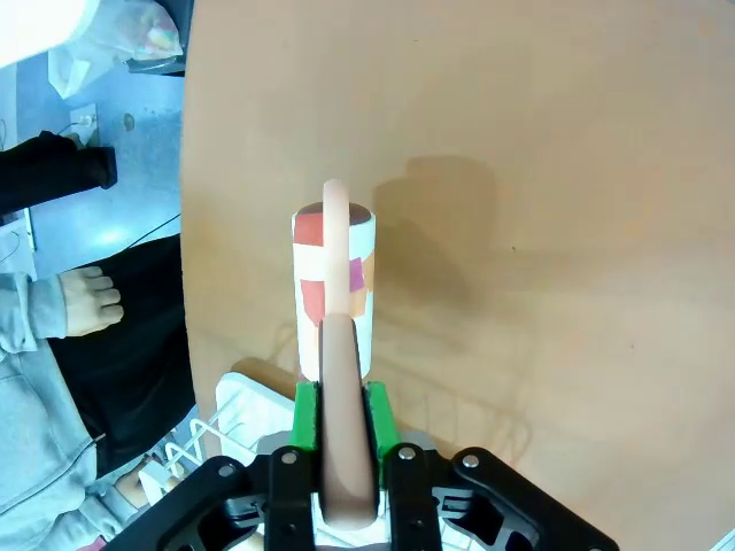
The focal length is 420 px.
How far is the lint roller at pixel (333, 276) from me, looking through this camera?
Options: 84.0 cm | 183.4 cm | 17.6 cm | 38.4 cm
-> 17.6 cm
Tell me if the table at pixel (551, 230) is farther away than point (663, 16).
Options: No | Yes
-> Yes
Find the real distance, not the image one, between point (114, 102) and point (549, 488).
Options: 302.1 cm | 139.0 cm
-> 139.0 cm
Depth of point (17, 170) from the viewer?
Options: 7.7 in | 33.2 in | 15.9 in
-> 33.2 in
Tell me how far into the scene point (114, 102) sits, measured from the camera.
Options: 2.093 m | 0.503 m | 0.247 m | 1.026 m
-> 1.026 m
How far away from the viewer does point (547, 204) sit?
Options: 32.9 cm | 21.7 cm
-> 21.7 cm
